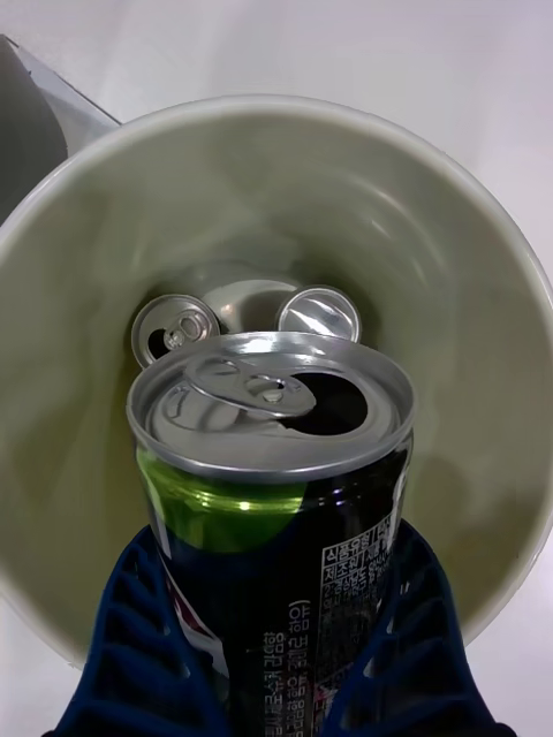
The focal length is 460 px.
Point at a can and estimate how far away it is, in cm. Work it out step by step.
Pixel: (160, 326)
Edges: (131, 340), (207, 307)
Size in the image = √((207 − 131)² + (340 − 307)²) = 83 px
True size ≈ 4.8 cm
Distance = focal length × true size ÷ size in the image = 460 × 4.8 ÷ 83 = 26.6 cm
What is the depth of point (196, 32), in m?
0.353
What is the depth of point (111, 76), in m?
0.352
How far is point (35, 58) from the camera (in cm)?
34.4
